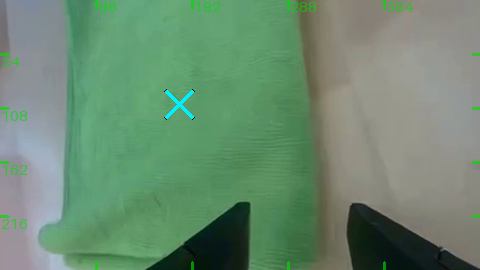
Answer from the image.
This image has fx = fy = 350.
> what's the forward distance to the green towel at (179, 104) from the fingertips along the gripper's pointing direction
Roughly 78mm
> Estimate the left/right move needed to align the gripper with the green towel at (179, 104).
55mm left
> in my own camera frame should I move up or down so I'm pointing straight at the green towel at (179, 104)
Up
